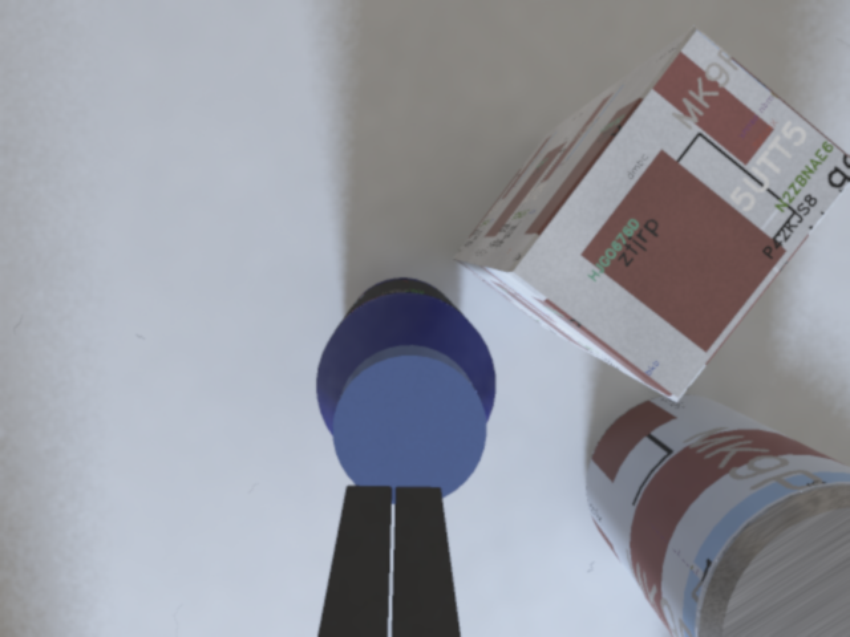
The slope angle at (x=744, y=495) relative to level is 90 deg.
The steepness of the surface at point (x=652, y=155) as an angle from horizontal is 0 deg.
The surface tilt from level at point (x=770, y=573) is 0 deg.
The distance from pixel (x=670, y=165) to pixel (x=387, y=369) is 7 cm.
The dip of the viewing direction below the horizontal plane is 83 deg.
